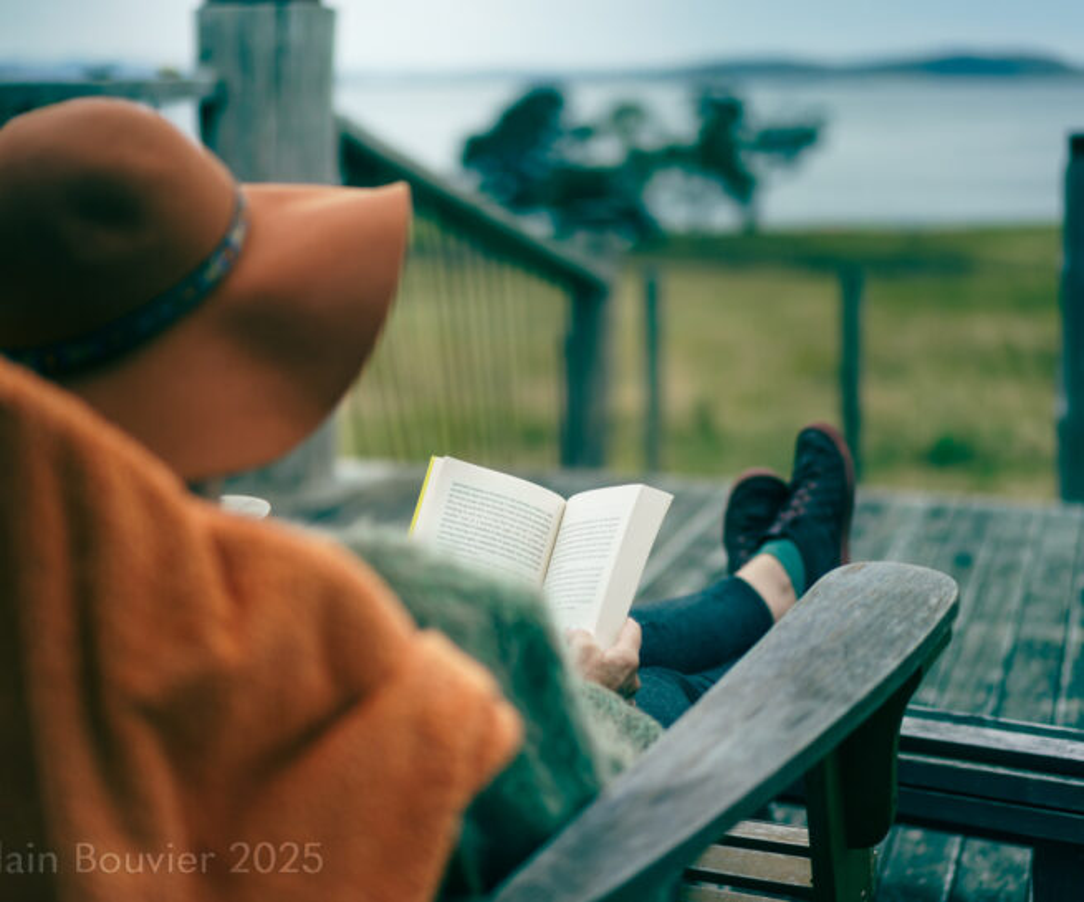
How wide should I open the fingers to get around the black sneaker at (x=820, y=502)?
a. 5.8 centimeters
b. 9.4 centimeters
b. 9.4 centimeters
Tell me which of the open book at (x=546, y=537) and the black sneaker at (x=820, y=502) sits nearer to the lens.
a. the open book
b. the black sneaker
a. the open book
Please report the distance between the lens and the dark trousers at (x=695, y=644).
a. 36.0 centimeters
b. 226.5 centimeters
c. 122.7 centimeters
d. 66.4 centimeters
b. 226.5 centimeters
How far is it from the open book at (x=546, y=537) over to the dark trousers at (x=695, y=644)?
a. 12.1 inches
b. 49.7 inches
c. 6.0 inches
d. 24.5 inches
a. 12.1 inches
